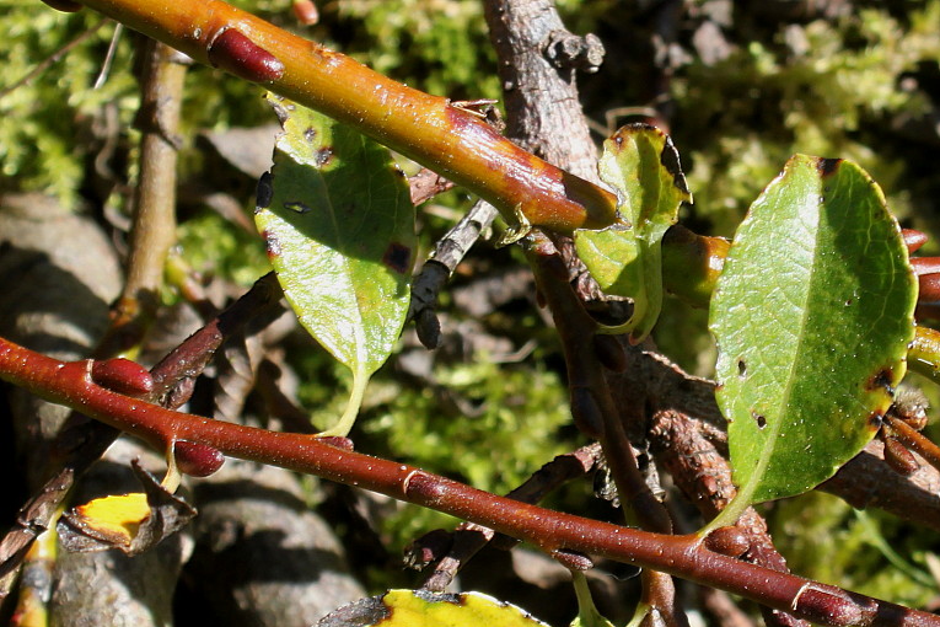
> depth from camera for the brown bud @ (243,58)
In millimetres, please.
approximately 101 millimetres
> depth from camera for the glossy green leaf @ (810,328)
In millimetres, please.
approximately 109 millimetres
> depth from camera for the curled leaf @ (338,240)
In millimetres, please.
approximately 120 millimetres
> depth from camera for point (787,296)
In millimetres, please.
approximately 110 millimetres
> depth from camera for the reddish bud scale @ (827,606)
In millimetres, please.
approximately 103 millimetres
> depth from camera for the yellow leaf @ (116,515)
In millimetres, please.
approximately 109 millimetres
